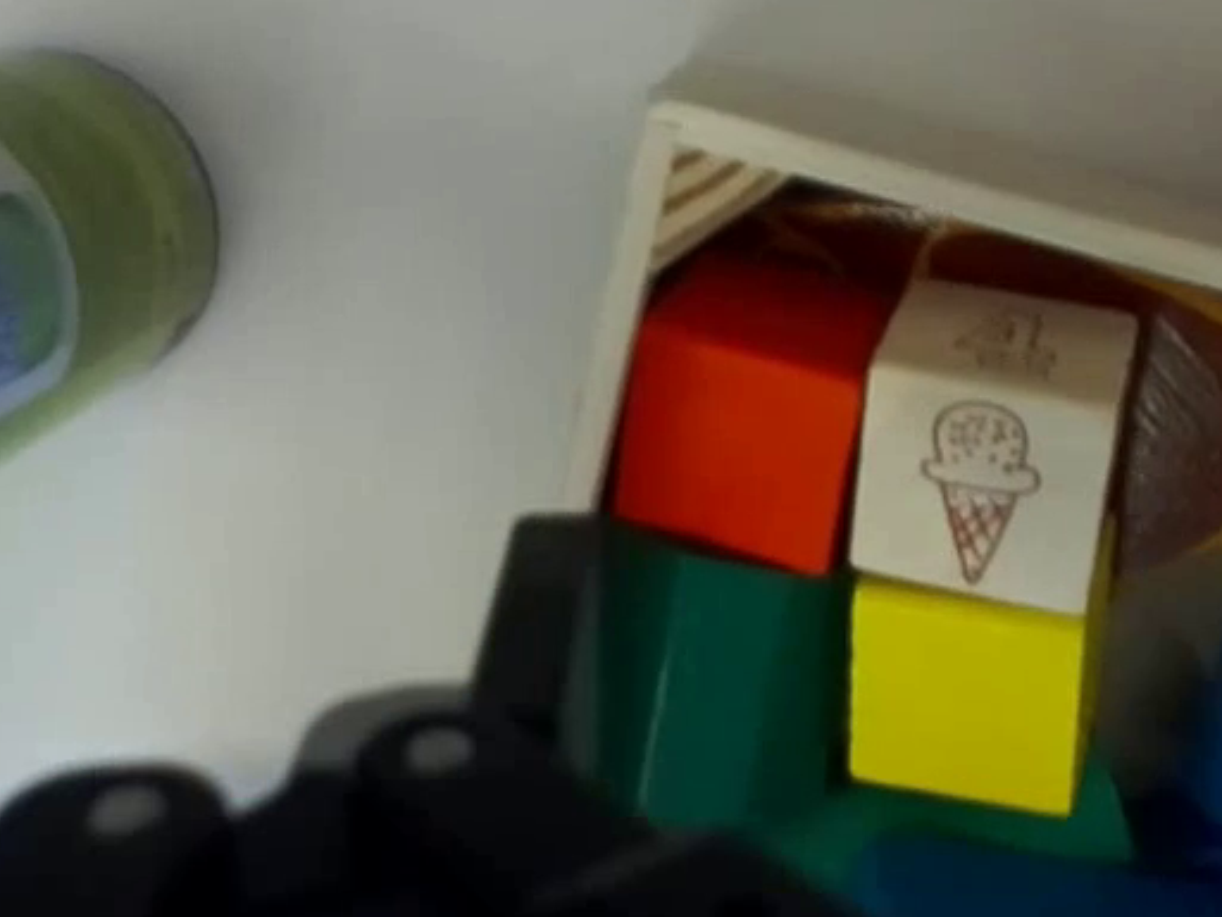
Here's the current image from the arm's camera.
<question>Turn this photo 90° to the right: does the red block at pixel 739,422 end up above or below the white block at pixel 994,406?</question>
<answer>Above</answer>
<question>Does nudging the red block at pixel 739,422 toward the right edge of the picture mean closing in on the white block at pixel 994,406 sideways?</question>
<answer>Yes</answer>
